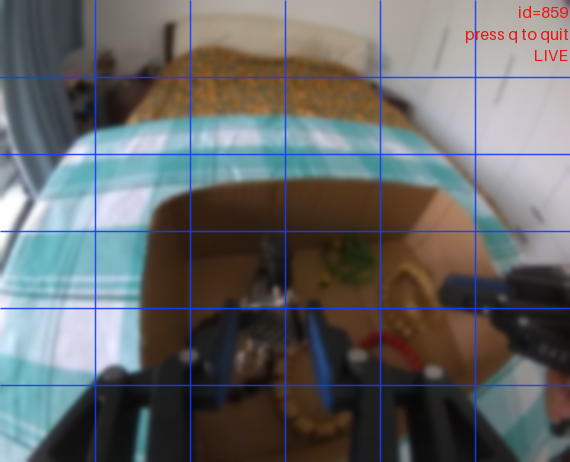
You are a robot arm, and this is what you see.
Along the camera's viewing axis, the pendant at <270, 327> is 12.1 cm out.
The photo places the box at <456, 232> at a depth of 24.1 cm.
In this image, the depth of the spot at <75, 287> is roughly 20.1 cm.
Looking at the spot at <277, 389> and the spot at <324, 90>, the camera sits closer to the spot at <277, 389>.
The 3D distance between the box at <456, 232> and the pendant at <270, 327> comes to 23.7 cm.
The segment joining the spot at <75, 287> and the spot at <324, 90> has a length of 190.1 cm.
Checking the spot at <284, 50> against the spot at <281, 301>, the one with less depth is the spot at <281, 301>.
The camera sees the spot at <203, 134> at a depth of 44.2 cm.
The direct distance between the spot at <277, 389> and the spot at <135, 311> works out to 14.8 cm.
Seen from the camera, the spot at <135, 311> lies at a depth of 20.4 cm.
